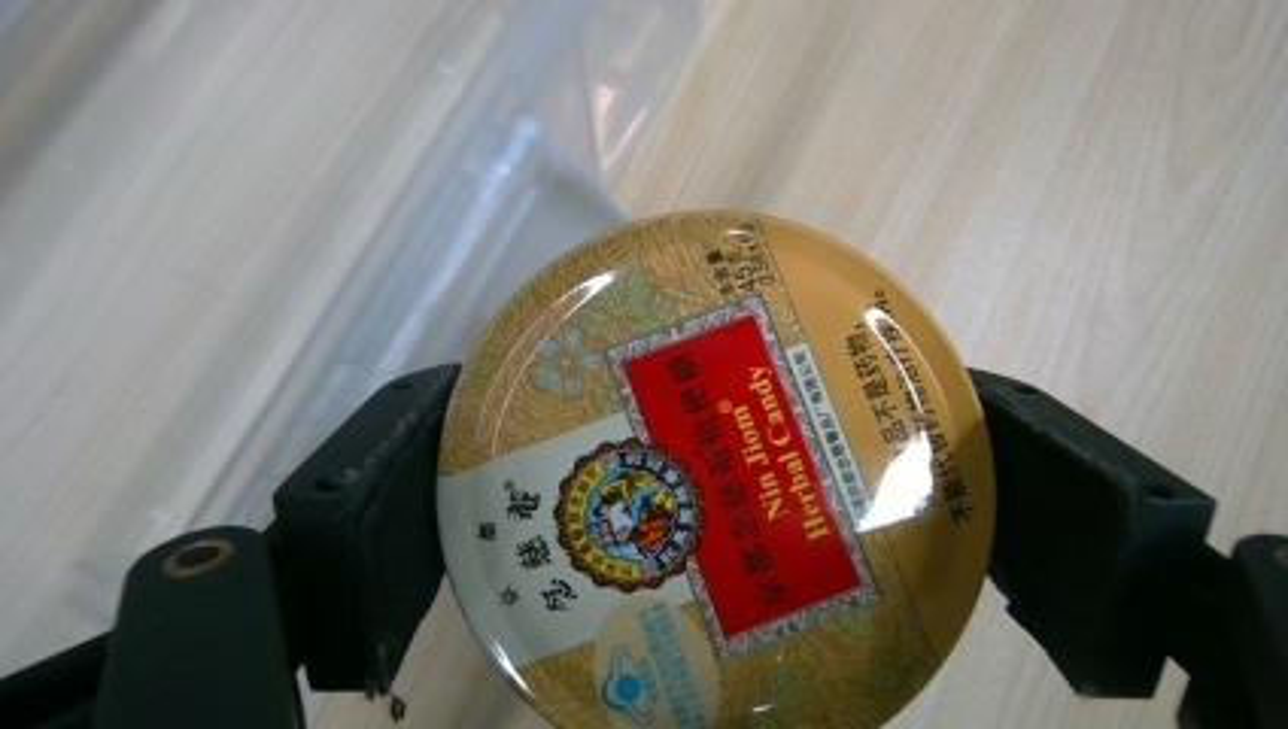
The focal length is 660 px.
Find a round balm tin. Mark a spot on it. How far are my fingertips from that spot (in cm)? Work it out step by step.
Where the fingertips would meet: at (700, 408), depth ≈ 11.4 cm
Round balm tin: at (718, 460), depth ≈ 7.8 cm
Forward = object depth - fingertip depth = 7.8 - 11.4 = -3.6 cm
Right of the fingertips ≈ -0.1 cm
Down from the fingertips ≈ 0.4 cm
Total distance = sqrt(forward^2 + right^2 + down^2) = sqrt((-3.6)^2 + (-0.1)^2 + 0.4^2) = 3.6 cm
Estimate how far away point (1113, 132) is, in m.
0.21
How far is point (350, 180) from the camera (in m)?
0.21
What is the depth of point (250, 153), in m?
0.21
